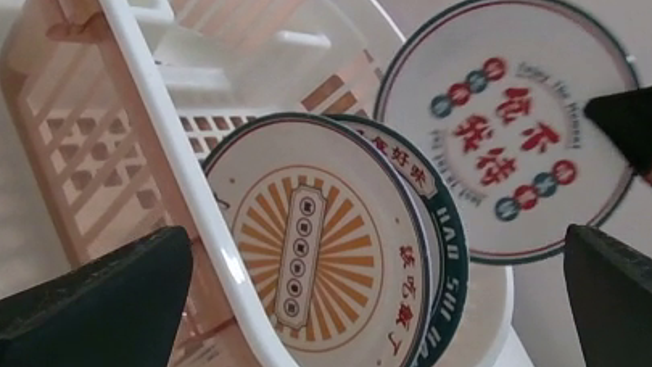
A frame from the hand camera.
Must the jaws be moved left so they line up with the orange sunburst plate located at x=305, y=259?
Yes
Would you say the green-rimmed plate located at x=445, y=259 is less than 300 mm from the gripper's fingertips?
Yes
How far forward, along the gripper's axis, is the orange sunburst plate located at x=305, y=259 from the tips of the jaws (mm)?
130 mm
